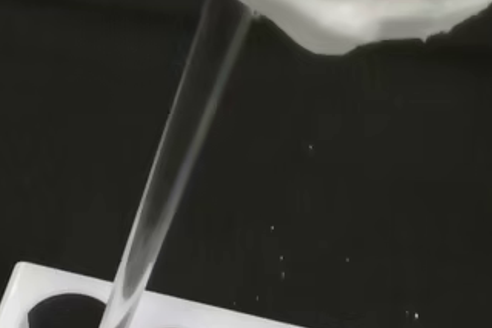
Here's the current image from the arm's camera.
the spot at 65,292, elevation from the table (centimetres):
8.8
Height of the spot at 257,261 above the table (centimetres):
0.0
